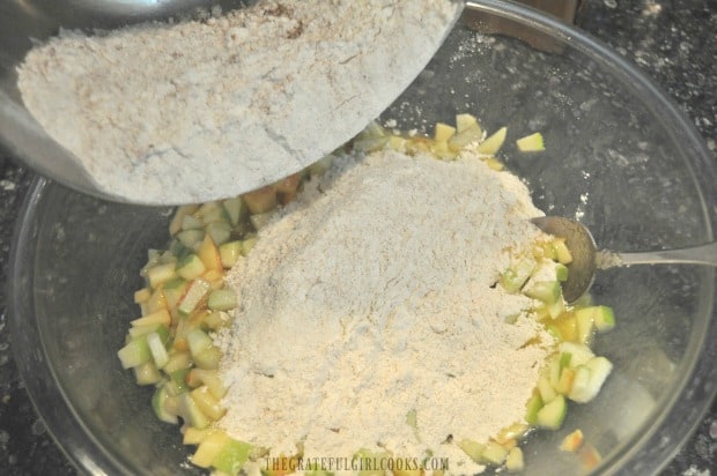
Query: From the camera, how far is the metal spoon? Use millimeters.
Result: 504 mm, roughly.
